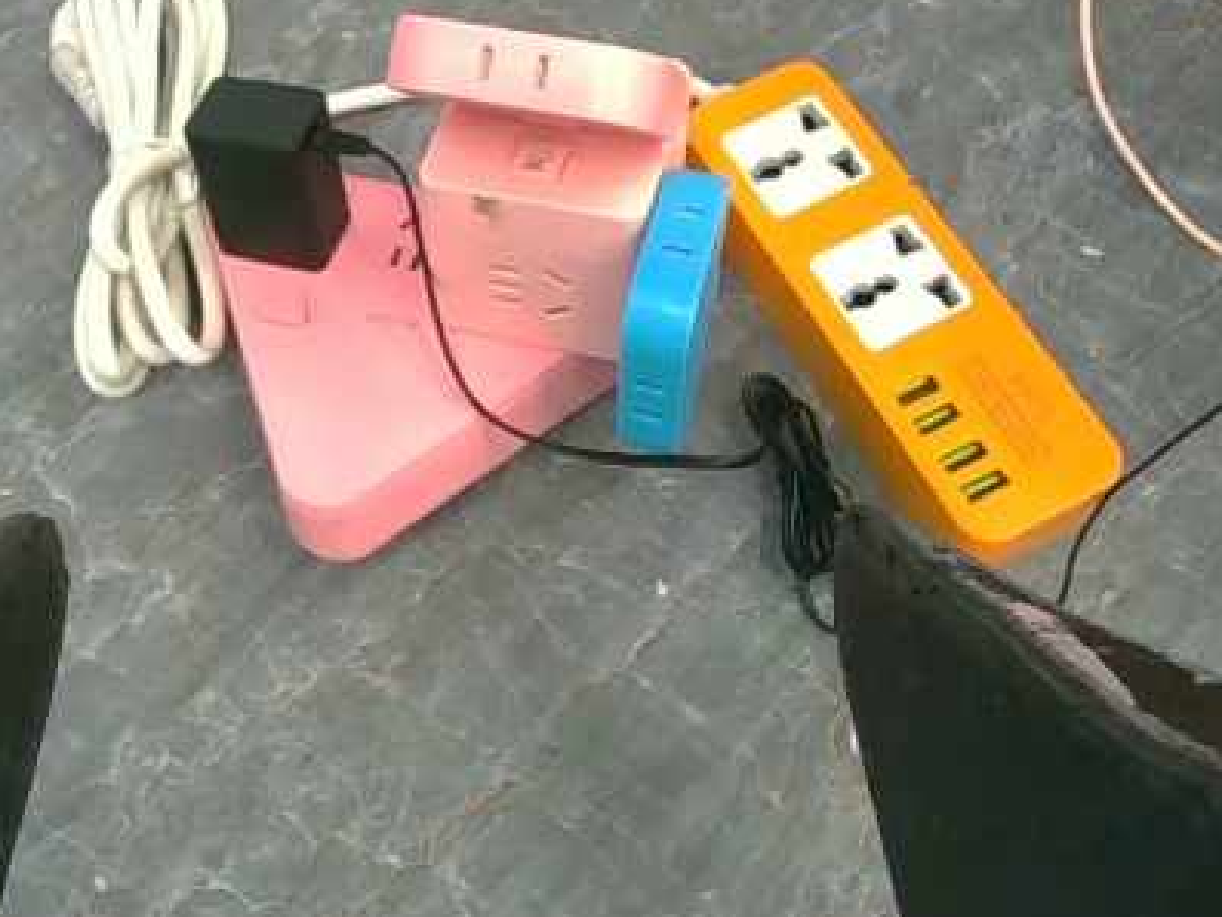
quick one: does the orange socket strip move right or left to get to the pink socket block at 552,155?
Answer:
left
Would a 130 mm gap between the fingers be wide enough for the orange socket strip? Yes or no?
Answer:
yes
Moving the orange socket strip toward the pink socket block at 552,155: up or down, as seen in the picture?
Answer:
up
